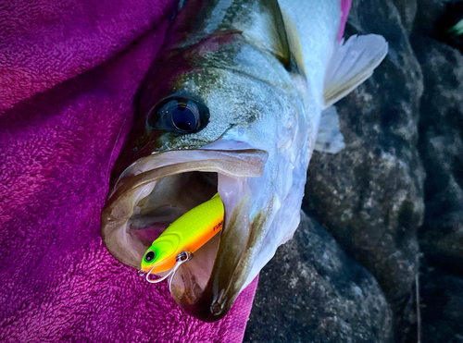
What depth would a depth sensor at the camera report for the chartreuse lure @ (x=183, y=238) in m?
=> Around 0.170 metres
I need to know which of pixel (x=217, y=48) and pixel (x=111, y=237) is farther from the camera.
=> Pixel (x=217, y=48)
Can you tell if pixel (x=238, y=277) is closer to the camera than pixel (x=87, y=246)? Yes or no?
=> Yes
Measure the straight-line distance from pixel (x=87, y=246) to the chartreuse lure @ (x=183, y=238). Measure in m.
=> Around 0.096 metres
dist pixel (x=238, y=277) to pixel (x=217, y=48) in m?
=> Around 0.146 metres
